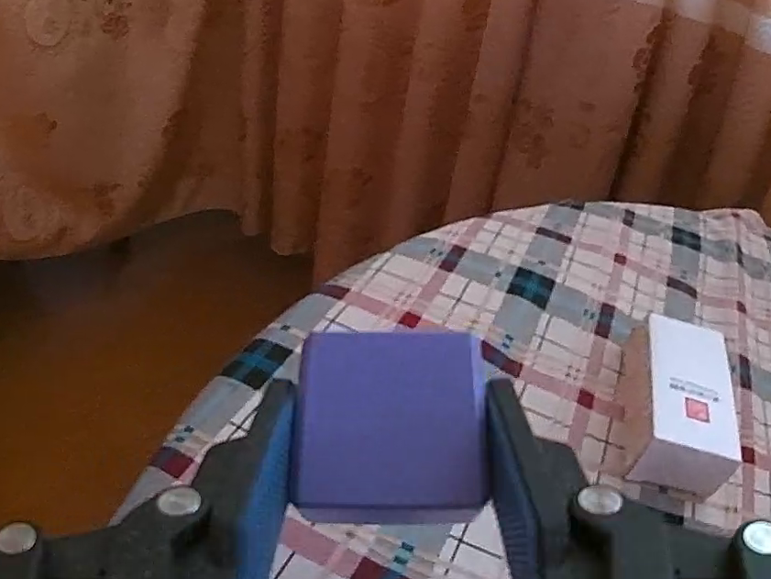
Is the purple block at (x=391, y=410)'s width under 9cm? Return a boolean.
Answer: True
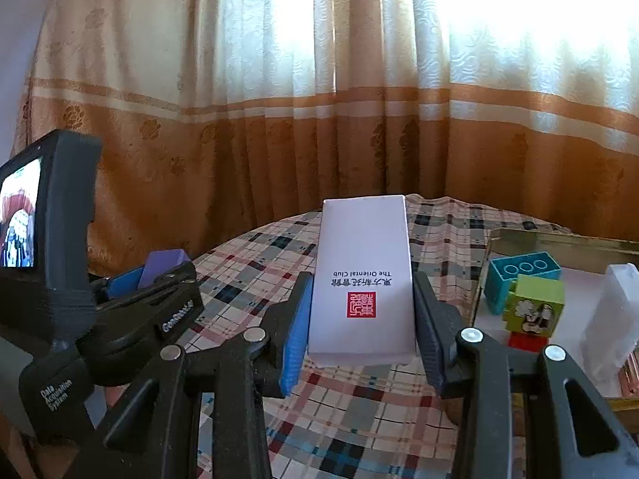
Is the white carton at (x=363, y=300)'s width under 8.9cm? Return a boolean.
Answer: True
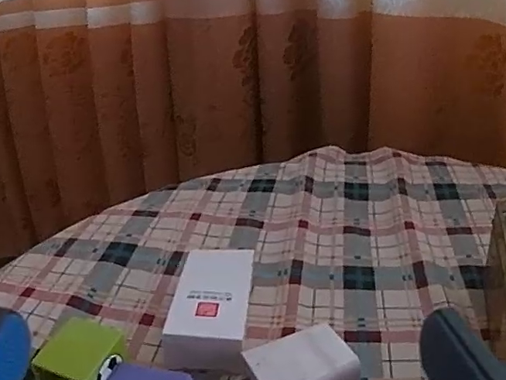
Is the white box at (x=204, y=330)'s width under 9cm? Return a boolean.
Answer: True
